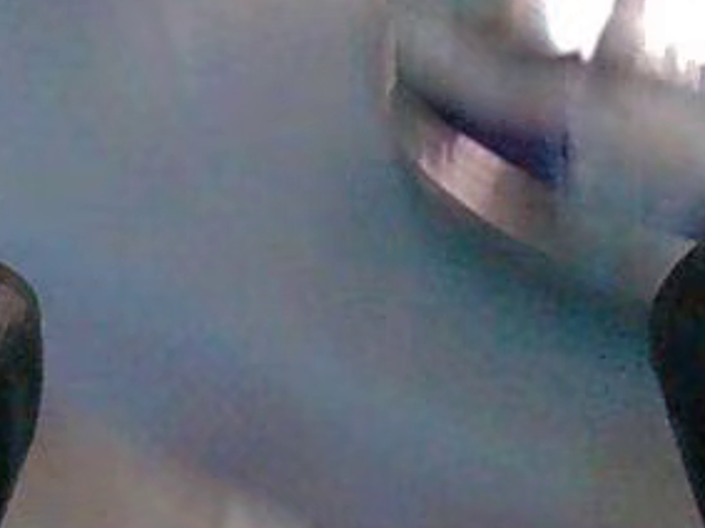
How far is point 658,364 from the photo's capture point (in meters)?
0.10

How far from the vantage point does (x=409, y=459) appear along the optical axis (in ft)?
0.59

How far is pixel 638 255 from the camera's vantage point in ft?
0.71

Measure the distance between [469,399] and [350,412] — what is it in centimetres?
2.5

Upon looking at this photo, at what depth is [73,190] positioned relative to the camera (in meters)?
0.23

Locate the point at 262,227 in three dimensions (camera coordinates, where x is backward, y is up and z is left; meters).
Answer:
(-0.236, 0.008, 0.022)

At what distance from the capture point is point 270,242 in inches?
9.12

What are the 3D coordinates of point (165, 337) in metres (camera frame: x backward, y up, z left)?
(-0.195, -0.014, 0.037)

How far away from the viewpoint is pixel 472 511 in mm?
176

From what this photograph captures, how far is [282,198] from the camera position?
25.0cm

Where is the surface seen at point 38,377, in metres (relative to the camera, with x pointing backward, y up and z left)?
(-0.098, -0.011, 0.031)

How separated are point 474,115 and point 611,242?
5.2 centimetres

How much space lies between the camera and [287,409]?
0.614 feet

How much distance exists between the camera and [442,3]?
0.39 m
